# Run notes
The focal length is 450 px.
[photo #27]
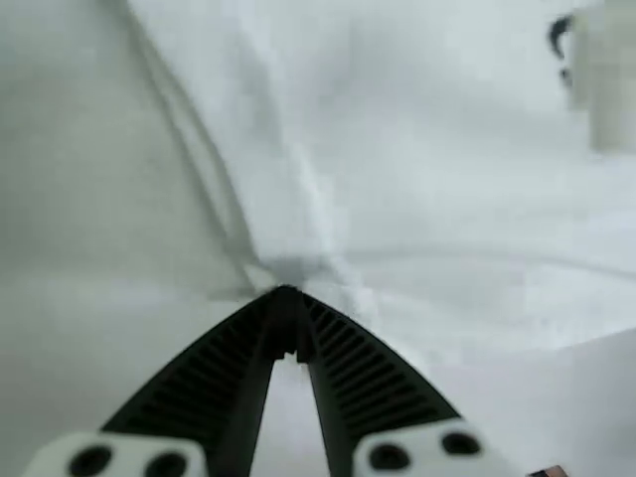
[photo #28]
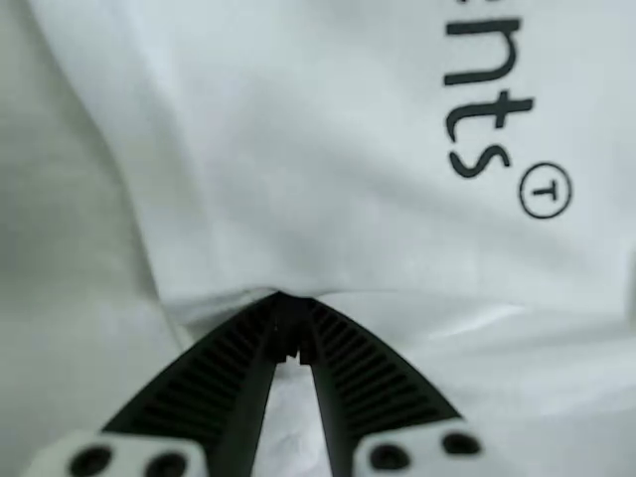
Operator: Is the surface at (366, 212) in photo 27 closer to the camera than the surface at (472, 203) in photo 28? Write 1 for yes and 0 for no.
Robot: 1
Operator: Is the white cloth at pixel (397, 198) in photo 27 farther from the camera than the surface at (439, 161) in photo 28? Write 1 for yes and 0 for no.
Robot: 0
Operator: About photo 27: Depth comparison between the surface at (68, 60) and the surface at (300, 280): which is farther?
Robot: the surface at (300, 280)
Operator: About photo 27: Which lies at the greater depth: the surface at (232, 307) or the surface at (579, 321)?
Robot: the surface at (579, 321)
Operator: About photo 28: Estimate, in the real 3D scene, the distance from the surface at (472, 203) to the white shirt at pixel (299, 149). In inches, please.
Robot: 2.3 inches
